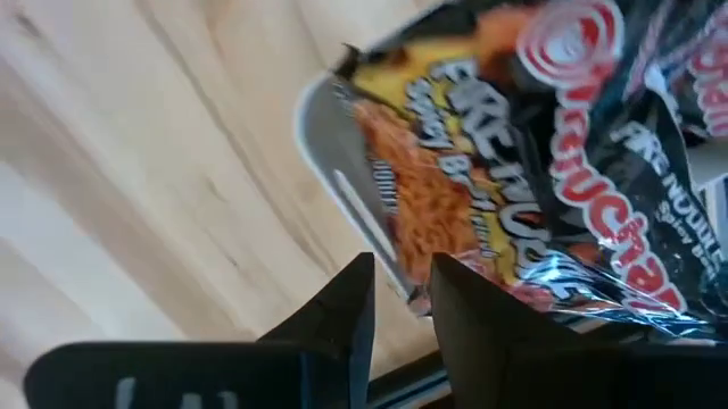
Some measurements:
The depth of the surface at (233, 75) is 21 cm.
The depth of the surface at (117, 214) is 24 cm.
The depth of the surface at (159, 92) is 21 cm.
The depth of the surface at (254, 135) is 23 cm.
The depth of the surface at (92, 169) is 22 cm.
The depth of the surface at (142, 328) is 27 cm.
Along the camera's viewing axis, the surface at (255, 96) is 22 cm out.
